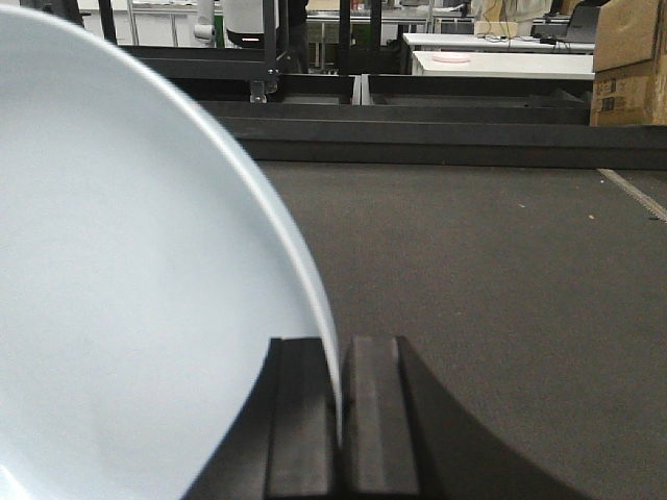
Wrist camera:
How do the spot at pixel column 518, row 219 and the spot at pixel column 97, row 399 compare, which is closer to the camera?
the spot at pixel column 97, row 399
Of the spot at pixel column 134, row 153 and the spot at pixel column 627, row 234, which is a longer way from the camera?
the spot at pixel column 627, row 234
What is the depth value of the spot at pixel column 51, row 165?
161 mm
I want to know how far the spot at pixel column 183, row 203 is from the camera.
148 mm
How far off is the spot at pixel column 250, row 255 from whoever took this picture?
142 mm
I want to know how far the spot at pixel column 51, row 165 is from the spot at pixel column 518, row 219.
750 mm
